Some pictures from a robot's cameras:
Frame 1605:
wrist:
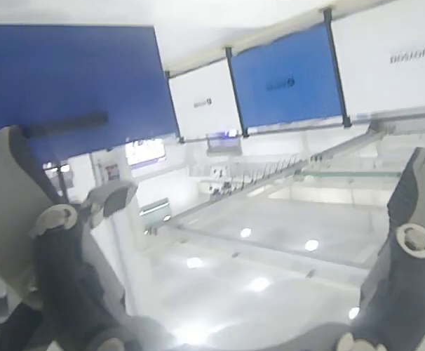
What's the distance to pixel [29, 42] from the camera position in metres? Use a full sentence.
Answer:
Relative to the camera, pixel [29, 42] sits at a depth of 0.43 meters.
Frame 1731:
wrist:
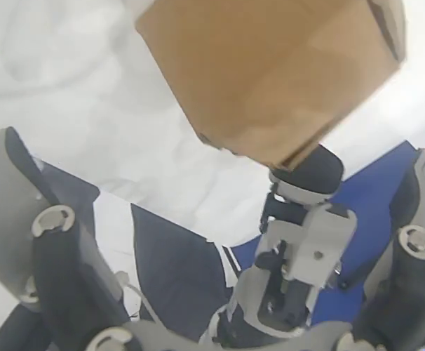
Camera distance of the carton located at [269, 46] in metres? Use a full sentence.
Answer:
From the lens, the carton located at [269, 46] is about 0.12 meters away.
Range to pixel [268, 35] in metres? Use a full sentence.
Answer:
Seen from the camera, pixel [268, 35] lies at a depth of 0.12 meters.
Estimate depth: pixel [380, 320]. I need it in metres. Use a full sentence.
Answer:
The depth at pixel [380, 320] is 0.07 meters.
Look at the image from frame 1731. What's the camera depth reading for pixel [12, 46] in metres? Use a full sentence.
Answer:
The camera is separated from pixel [12, 46] by 0.15 meters.
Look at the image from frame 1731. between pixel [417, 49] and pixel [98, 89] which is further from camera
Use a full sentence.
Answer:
Out of pixel [417, 49] and pixel [98, 89], the one further from the camera is pixel [417, 49].
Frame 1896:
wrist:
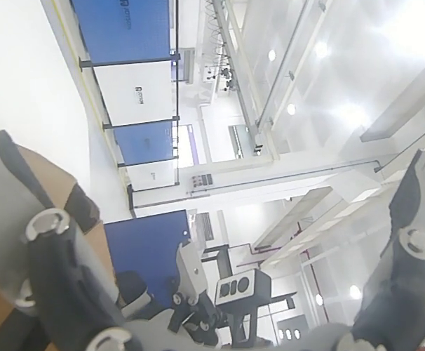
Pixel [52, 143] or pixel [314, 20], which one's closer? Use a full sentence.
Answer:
Looking at pixel [314, 20] and pixel [52, 143], what sits nearer the lens is pixel [52, 143].
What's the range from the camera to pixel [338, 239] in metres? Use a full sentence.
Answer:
Measured from the camera, pixel [338, 239] is 7.48 meters away.
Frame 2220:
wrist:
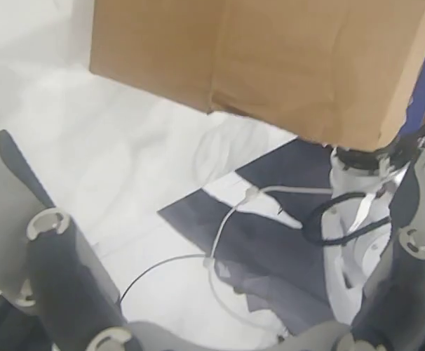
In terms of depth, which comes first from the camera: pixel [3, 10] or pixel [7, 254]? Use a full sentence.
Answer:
Of pixel [3, 10] and pixel [7, 254], nearest the camera position is pixel [7, 254].
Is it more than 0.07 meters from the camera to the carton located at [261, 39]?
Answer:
Yes
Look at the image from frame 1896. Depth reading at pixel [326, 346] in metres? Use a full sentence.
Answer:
The distance from the camera to pixel [326, 346] is 0.07 meters.
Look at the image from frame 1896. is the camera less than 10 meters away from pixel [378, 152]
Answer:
Yes
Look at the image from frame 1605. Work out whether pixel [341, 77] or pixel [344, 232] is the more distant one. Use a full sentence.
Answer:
Ranking pixel [341, 77] and pixel [344, 232] by depth, the farther comes out as pixel [344, 232].
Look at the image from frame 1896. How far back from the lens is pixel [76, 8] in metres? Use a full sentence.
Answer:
From where the picture was taken, pixel [76, 8] is about 3.19 meters away.
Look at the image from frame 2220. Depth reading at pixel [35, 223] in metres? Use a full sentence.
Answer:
From the lens, pixel [35, 223] is about 0.09 meters away.
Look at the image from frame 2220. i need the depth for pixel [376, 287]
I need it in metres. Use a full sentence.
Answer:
Pixel [376, 287] appears at a camera distance of 0.08 meters.
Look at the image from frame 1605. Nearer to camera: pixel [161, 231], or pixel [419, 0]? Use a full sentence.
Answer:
Measured from the camera, the closer of pixel [161, 231] and pixel [419, 0] is pixel [419, 0].
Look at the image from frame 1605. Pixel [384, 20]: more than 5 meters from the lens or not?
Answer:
No
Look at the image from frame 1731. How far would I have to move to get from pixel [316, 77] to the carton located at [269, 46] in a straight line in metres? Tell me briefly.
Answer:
Straight-line distance, pixel [316, 77] to the carton located at [269, 46]: 0.02 meters.
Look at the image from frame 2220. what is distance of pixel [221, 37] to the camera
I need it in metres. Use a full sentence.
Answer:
Looking through the camera, pixel [221, 37] is about 0.13 meters away.
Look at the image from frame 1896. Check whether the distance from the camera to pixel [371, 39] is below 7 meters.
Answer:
Yes
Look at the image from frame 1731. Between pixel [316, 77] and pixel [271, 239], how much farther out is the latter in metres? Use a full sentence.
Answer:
The extra depth of pixel [271, 239] over pixel [316, 77] is 0.12 meters.
